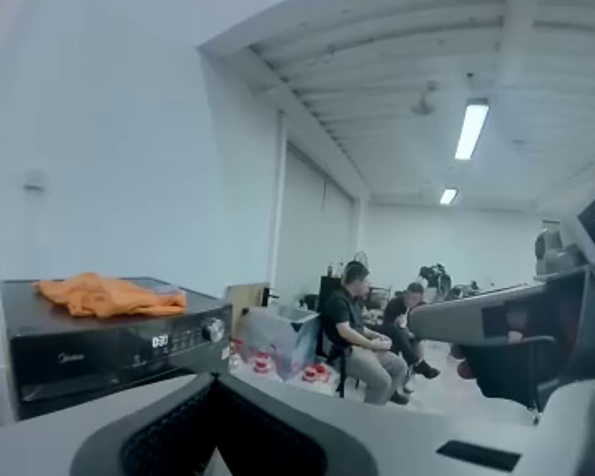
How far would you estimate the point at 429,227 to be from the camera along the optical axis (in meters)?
4.982

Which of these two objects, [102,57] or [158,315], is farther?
[102,57]

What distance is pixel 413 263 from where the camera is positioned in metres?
4.963

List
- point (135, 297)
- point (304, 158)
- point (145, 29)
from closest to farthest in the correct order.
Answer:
point (135, 297) < point (145, 29) < point (304, 158)

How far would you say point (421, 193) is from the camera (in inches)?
196.42

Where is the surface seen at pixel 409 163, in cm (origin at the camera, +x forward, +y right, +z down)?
(402.0, 179.8, -114.4)

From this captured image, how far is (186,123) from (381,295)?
4.592 metres

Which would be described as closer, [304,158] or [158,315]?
[158,315]

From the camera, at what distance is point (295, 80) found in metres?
2.236

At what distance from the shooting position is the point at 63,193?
0.773 metres

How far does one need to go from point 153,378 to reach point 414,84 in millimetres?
2765

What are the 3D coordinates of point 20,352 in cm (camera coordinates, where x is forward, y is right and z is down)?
(21.6, -42.3, 18.8)

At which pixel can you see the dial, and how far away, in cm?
(216,330), 63.6 cm

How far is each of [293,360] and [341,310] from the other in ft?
1.912

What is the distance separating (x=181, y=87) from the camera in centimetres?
132.9

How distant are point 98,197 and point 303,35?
6.012 ft

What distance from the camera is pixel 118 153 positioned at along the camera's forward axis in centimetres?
100.4

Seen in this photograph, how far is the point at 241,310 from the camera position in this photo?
1983 millimetres
